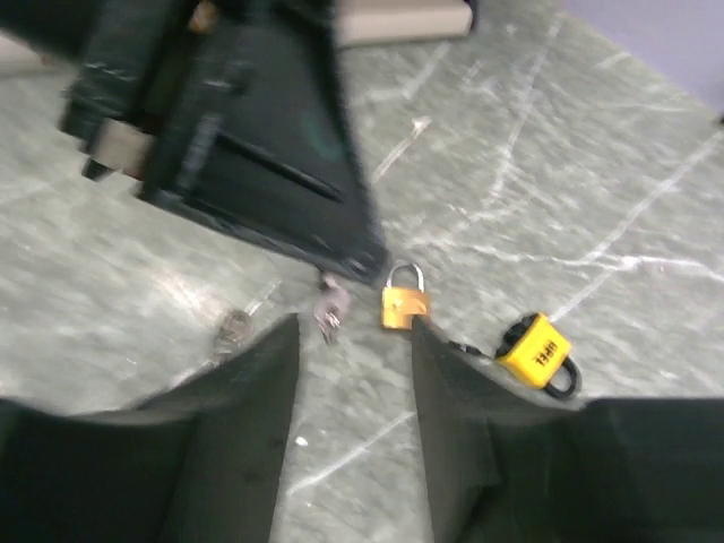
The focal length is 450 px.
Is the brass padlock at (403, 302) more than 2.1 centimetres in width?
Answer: yes
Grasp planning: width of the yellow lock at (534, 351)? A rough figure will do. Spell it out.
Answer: five centimetres
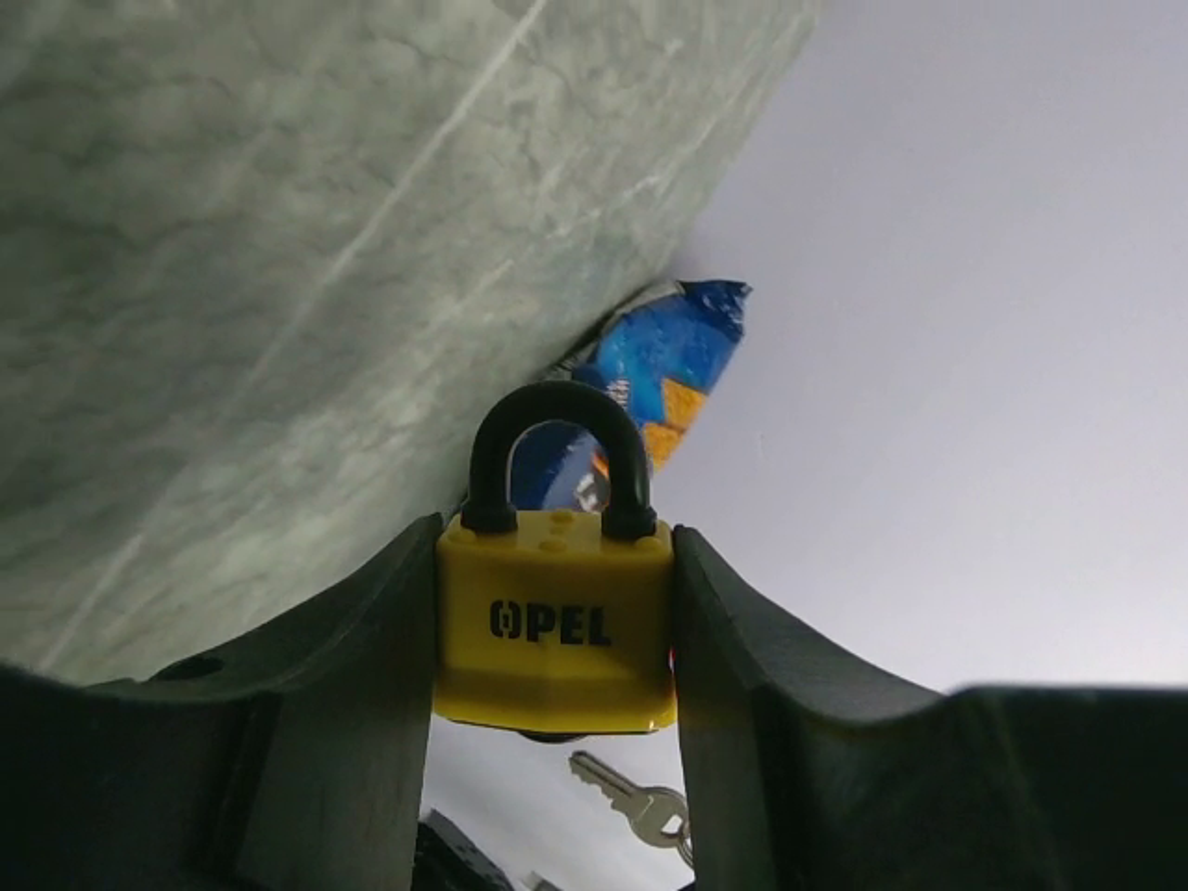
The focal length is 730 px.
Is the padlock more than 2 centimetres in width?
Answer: yes
